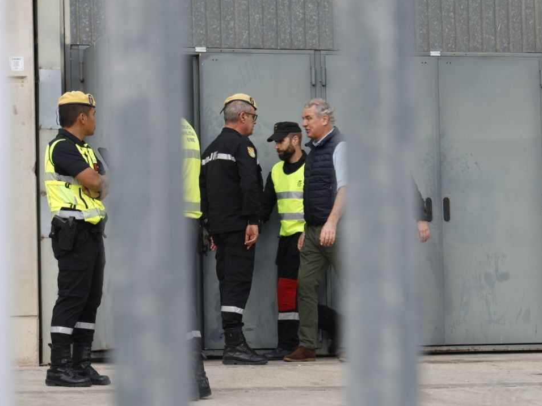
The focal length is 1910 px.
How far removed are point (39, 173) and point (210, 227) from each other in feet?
4.23

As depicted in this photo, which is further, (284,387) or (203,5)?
(203,5)

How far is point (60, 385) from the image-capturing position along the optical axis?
35.1 feet

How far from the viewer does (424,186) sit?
48.7 ft

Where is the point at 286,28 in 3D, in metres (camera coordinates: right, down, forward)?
(0.12, -1.34, 14.69)

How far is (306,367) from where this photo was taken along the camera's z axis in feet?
41.9

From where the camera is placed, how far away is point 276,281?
1456cm

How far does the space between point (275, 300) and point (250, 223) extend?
1519 millimetres

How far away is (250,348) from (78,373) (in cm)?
334

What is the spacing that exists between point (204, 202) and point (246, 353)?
1.11 meters

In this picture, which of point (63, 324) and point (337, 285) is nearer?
point (63, 324)

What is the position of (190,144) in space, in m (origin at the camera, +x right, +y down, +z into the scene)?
(-0.42, -0.30, 9.85)

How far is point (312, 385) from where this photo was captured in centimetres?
1084

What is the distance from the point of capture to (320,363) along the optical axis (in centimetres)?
1346

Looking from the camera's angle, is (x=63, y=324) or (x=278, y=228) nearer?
(x=63, y=324)

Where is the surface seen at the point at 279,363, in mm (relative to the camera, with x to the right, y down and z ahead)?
(60, 1127, 13399)

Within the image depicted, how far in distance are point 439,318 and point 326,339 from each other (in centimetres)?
91

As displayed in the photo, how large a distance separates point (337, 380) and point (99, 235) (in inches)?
67.1

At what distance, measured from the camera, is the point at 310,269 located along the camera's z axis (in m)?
13.8

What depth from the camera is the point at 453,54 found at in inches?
584

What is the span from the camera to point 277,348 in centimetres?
1416
